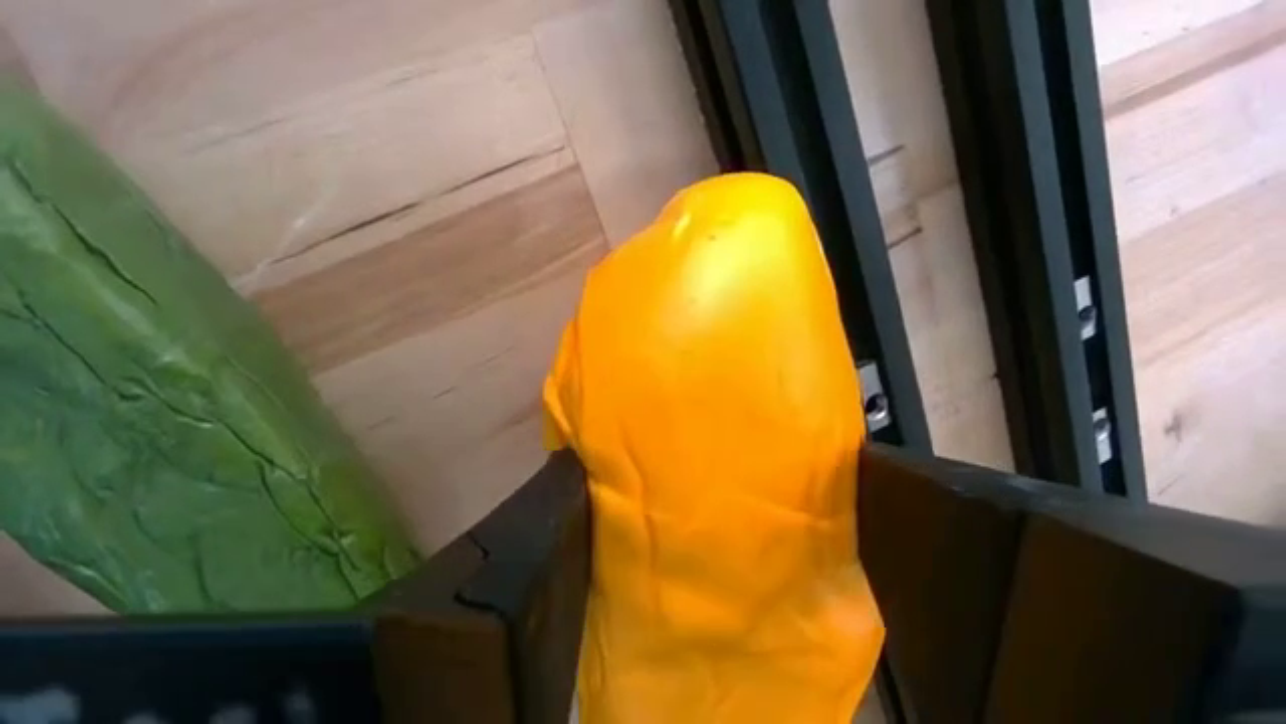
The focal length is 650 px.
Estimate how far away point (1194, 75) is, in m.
0.167
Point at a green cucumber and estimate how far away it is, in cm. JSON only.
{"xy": [151, 403], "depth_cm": 8.3}
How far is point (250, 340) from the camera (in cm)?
9.5
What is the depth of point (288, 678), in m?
0.035
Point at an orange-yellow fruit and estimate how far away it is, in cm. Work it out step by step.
Position in the image: (714, 435)
Edges: (586, 468), (860, 441)
Apparent span = sqrt((860 - 586)**2 + (468 - 441)**2) = 275 px
Actual span ~ 4.1 cm
Distance = focal length * actual span / apparent span = 650 * 4.1 / 275 = 9.7 cm
